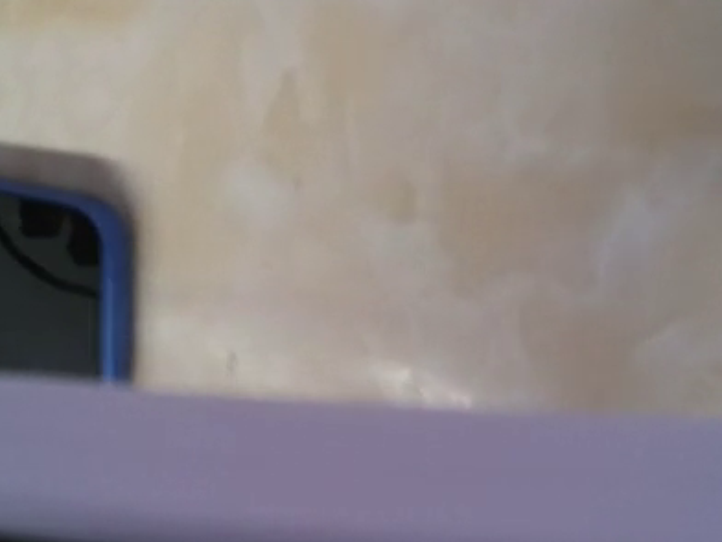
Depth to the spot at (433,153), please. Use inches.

7.0in

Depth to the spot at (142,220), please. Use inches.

8.2in

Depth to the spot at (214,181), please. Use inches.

7.8in

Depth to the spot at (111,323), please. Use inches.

8.1in

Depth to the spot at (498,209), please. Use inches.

6.8in

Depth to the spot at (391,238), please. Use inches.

7.2in

